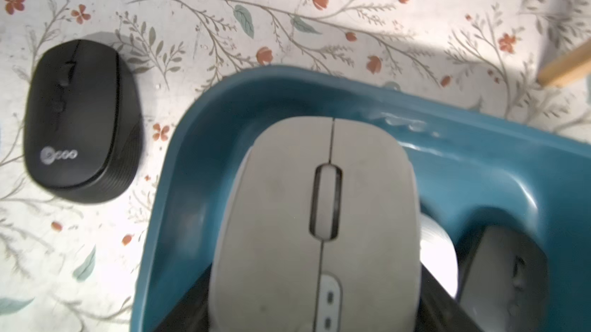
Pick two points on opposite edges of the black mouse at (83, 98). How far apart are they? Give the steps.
True size ≈ 9.5 cm
Edges: (83, 39), (83, 202)
Size in the image = 202 - 39 = 163 px
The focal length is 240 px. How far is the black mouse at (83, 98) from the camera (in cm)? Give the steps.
Distance = focal length * true size / size in the image = 240 * 9.5 / 163 = 14.0 cm
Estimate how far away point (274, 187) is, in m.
0.071
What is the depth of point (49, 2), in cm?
16.4
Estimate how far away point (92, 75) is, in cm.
14.4
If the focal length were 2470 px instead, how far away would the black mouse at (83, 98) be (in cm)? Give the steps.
Distance = focal length * true size / size in the image = 2470 * 9.5 / 163 = 144.0 cm
